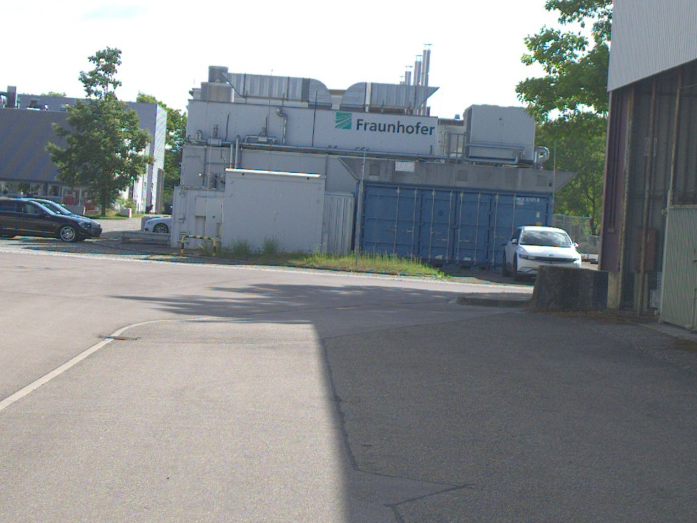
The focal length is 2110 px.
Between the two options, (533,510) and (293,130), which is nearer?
(533,510)

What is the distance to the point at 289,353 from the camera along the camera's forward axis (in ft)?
76.1

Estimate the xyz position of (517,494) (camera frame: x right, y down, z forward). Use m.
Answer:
(0.95, 1.29, 11.88)

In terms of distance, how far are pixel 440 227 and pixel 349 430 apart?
51356 mm

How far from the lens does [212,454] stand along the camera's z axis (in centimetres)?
1321

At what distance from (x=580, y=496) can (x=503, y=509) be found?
927 millimetres

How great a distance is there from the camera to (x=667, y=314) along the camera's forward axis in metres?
35.7

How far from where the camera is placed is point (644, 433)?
622 inches

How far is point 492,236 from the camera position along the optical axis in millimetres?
66176

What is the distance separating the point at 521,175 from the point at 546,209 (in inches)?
52.3

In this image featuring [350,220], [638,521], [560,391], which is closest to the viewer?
[638,521]

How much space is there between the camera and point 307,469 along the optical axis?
12.6m

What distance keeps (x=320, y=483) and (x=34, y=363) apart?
862cm

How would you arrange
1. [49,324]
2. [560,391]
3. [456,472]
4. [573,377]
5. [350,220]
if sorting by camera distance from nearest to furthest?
[456,472] → [560,391] → [573,377] → [49,324] → [350,220]

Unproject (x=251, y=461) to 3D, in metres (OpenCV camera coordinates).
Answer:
(-0.59, 1.21, 12.88)

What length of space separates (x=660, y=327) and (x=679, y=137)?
6815 mm

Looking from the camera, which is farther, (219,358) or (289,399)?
(219,358)

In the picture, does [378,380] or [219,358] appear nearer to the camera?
[378,380]

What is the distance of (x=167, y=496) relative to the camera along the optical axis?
11301 millimetres

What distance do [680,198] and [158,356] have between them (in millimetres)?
17529

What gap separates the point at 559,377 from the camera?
21281 millimetres

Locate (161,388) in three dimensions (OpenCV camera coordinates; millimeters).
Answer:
(-1586, 1074, 17893)

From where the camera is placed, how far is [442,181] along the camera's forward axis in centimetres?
6613
